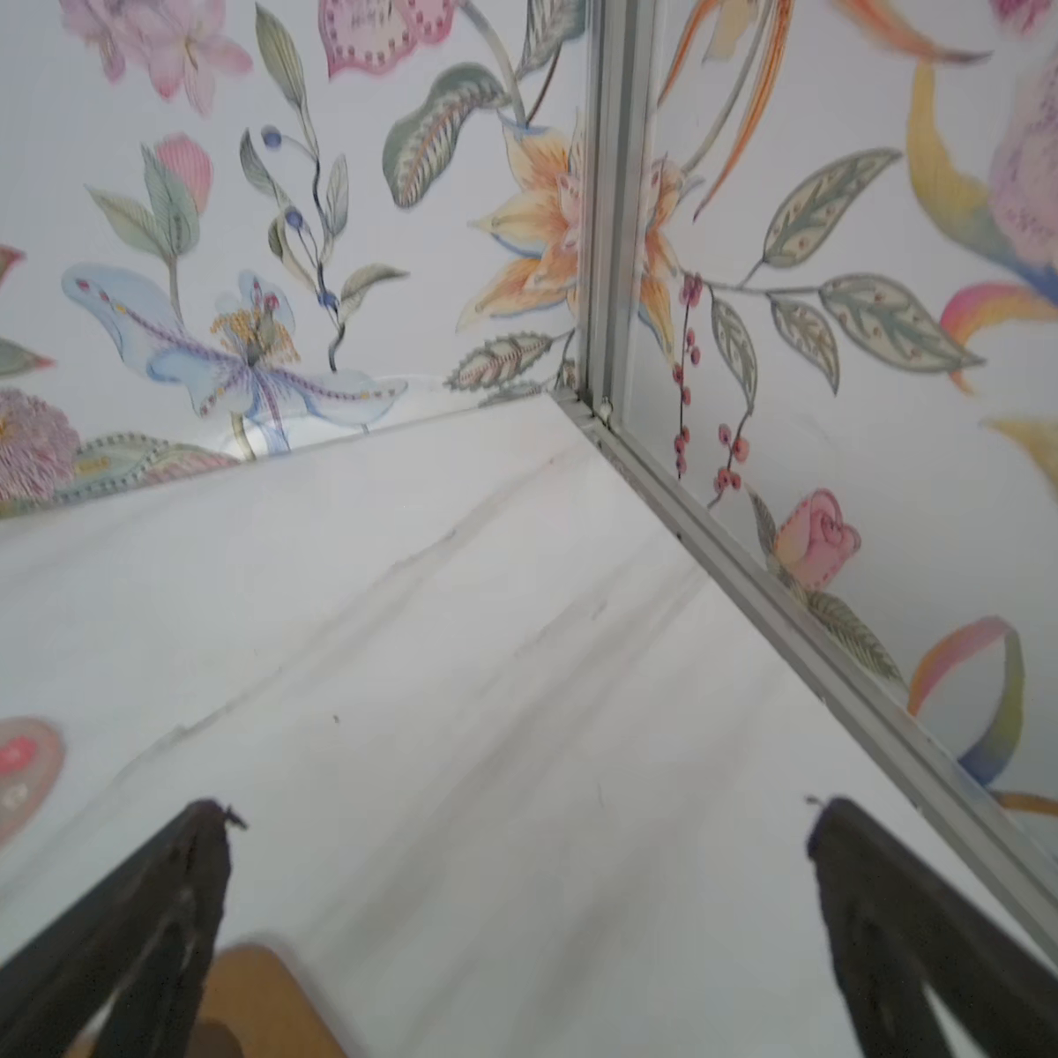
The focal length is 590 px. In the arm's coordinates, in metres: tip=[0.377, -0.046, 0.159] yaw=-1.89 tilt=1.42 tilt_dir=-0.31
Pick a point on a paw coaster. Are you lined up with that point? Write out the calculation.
Paw coaster: at (268, 999)
Where the gripper would land, going straight down: below the picture
Offset right in the picture ≈ -0.086 m
Offset up in the picture ≈ 0.024 m
Picture right, in the arm's axes = (cos(yaw), sin(yaw)) = (cos(-1.89), sin(-1.89)) = (-0.314, -0.949)
Picture up, in the arm's axes = (-sin(yaw), cos(yaw)) = (0.949, -0.314)
Move = offset right · picture right + offset up · picture up = -0.086 · (-0.314, -0.949) + 0.024 · (0.949, -0.314) = (0.050, 0.074) m
New position = tip + move = (0.377, -0.046) + (0.050, 0.074) = (0.427, 0.028) m
Distance to move = √(0.050² + 0.074²) = 0.089 m
Lined up (within 0.02 m)? 0.089 ≥ 0.02, so no
